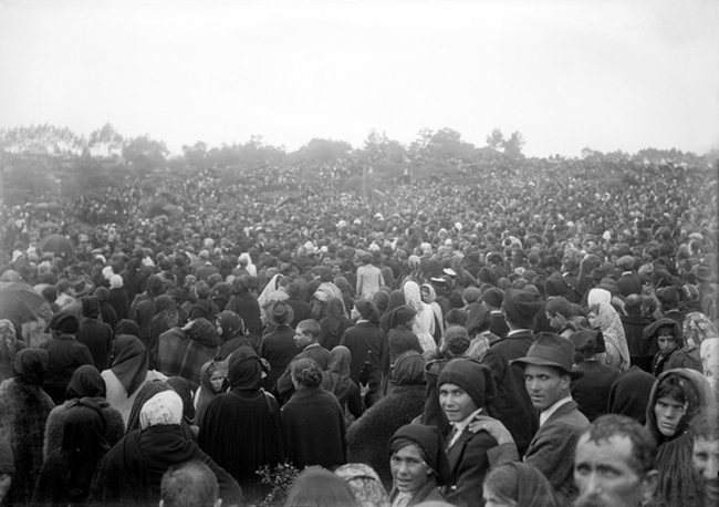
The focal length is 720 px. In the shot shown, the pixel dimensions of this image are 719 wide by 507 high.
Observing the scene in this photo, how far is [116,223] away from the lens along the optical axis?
2291 centimetres

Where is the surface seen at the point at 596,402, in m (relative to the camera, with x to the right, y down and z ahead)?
(1.52, 0.95, 4.63)

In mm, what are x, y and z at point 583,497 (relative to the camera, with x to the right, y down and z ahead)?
(872, 949, 2820)

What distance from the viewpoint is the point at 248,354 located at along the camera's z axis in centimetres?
450

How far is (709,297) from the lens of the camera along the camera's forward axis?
596 centimetres

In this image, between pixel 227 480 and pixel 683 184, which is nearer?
pixel 227 480

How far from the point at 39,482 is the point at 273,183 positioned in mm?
30820

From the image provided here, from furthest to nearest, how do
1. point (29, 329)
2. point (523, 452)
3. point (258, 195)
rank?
point (258, 195) > point (29, 329) > point (523, 452)

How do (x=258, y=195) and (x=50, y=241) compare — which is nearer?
(x=50, y=241)

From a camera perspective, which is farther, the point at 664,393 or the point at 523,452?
the point at 523,452

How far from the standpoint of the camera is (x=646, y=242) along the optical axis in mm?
13039

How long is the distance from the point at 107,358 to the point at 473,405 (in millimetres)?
4347

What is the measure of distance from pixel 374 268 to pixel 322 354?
3857 millimetres

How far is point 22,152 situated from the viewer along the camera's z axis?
34.1 feet

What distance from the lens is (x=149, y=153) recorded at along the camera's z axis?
1020 inches

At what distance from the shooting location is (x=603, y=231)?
52.4 ft

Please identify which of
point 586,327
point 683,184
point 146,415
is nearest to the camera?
point 146,415

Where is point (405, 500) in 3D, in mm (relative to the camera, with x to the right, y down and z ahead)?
(211, 1135, 3326)

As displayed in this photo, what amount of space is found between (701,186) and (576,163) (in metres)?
18.9

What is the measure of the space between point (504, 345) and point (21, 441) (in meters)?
3.13

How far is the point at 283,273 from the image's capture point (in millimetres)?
9578

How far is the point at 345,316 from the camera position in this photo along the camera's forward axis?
7824mm

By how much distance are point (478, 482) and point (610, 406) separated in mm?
1527
